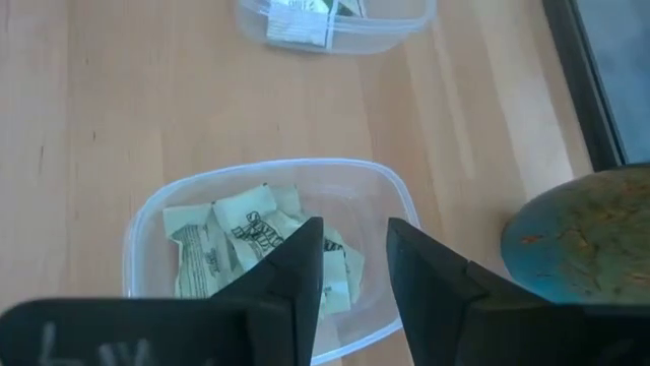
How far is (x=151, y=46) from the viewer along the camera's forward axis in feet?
0.683

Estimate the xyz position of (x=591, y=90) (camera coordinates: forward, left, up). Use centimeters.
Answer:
(32.6, -26.4, 9.1)

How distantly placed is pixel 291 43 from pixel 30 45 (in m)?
0.152

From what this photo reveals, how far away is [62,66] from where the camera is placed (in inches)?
7.42

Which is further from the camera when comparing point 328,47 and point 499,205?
point 499,205

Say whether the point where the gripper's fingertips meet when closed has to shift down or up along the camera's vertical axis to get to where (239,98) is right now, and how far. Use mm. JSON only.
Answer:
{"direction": "up", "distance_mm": 74}

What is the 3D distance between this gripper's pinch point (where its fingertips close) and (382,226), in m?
0.127

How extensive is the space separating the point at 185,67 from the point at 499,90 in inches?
10.51

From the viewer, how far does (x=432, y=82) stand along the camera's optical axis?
0.279m

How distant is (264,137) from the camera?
8.63 inches

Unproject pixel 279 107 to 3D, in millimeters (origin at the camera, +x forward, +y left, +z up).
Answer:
(228, 32, 51)

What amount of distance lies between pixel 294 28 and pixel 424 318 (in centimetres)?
20.4

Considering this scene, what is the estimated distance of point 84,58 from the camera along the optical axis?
0.193 metres

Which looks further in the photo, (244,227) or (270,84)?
(270,84)

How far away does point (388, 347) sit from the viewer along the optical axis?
214 mm

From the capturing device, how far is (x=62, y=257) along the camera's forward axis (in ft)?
0.552

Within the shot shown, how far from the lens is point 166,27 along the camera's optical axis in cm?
21.4

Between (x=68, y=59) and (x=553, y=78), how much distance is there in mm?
408

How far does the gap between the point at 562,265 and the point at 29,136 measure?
0.311m

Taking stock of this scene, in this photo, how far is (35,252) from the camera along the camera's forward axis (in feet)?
0.541

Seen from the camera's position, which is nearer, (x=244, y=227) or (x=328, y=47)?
(x=244, y=227)

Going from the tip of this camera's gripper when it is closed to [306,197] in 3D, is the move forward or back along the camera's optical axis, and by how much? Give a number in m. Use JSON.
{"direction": "forward", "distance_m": 0.110}

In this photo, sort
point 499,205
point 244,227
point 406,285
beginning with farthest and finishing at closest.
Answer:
1. point 499,205
2. point 244,227
3. point 406,285

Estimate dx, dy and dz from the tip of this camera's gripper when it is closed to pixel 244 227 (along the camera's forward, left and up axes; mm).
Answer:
(73, 55, -6)

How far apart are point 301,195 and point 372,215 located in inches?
2.07

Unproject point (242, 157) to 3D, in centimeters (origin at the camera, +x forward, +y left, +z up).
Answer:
(21.2, 5.3, 1.6)

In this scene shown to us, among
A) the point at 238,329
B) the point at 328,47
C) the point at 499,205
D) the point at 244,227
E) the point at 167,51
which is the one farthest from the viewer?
the point at 499,205
